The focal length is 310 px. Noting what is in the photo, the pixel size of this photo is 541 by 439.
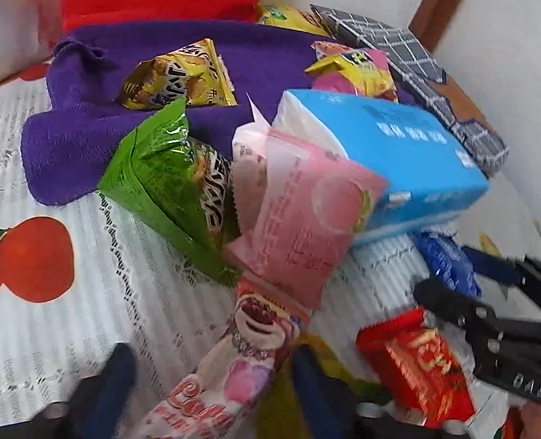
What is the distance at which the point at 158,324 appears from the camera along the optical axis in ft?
0.396

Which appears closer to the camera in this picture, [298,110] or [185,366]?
[185,366]

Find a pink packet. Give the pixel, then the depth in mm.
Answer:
(300, 218), 125 mm

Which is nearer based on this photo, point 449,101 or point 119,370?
point 119,370

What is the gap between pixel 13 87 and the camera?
0.655ft

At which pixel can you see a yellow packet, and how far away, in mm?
(179, 76), 170 mm

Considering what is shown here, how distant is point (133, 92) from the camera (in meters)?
0.179

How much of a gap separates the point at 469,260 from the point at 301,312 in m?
0.161

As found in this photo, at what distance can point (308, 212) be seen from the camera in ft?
0.409

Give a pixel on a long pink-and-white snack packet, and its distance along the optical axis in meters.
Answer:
(219, 389), 0.089 meters

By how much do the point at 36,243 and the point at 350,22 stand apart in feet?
1.732

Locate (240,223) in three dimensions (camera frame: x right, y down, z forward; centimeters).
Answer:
(-1.4, 0.2, 14.2)

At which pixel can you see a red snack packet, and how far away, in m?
(416, 369), 0.119 m

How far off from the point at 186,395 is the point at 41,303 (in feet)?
0.265

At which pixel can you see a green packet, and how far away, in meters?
(164, 177), 0.123 meters

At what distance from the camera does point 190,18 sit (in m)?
0.294

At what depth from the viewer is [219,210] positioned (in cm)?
14.1

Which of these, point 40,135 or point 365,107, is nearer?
point 40,135

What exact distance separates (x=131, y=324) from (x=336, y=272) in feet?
0.361

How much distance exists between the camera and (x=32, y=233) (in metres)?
0.125

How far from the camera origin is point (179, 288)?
0.441 ft

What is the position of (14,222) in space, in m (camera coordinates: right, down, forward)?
(-0.134, -0.004, 0.125)

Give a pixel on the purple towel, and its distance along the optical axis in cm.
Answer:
[78,132], 13.1 cm
